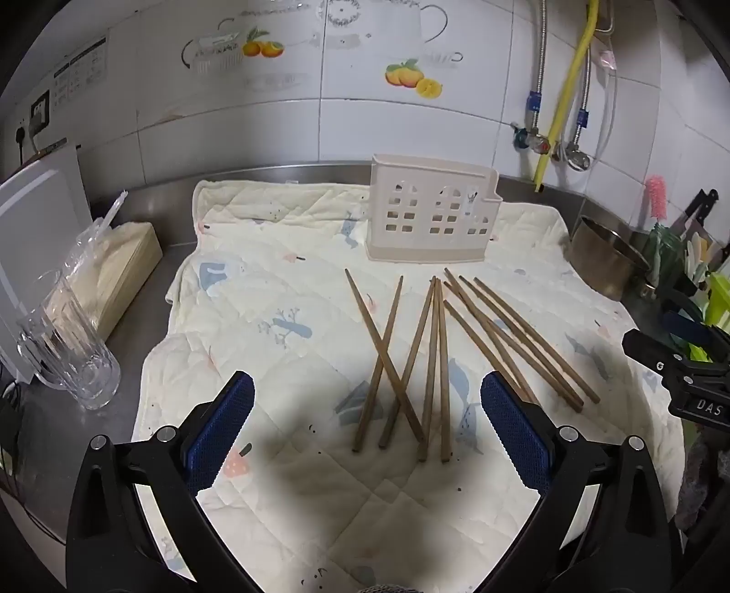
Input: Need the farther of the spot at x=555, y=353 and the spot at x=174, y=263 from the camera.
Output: The spot at x=174, y=263.
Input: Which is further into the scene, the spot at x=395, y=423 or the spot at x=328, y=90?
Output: The spot at x=328, y=90.
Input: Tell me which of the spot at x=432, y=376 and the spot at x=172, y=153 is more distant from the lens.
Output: The spot at x=172, y=153.
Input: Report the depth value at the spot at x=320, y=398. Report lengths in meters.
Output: About 0.229 metres.
